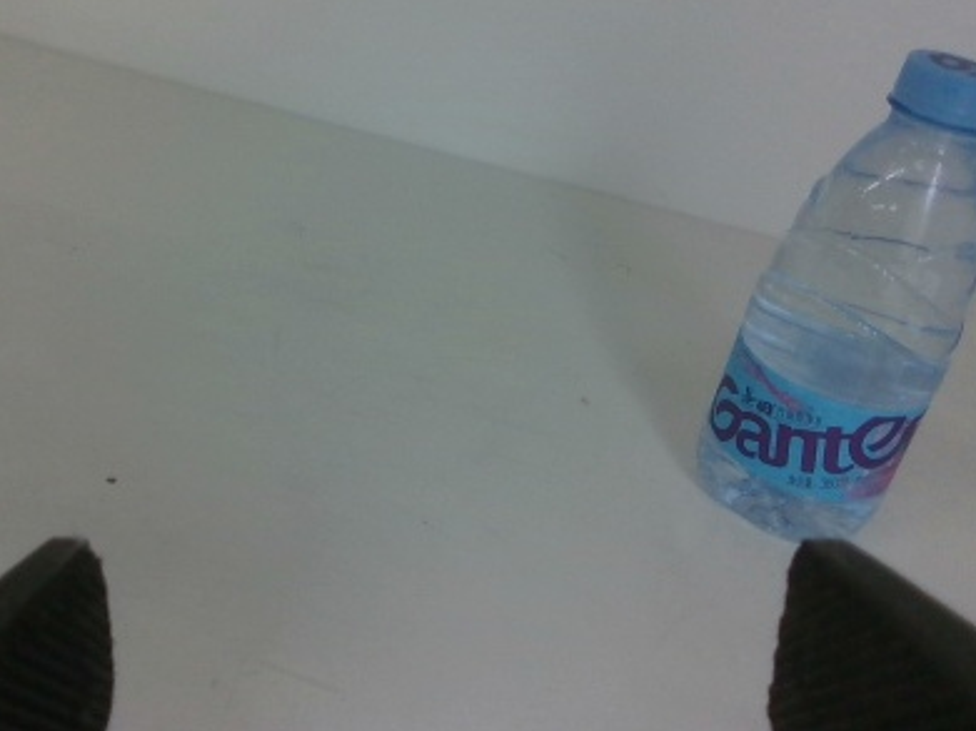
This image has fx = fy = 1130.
At what distance from the camera does the bottle located at (x=849, y=335) appear? -> The bottle located at (x=849, y=335) appears at a camera distance of 0.353 m.
How long is the bottle located at (x=849, y=335) in actual size? -> Measured end to end, the bottle located at (x=849, y=335) is approximately 0.166 m.
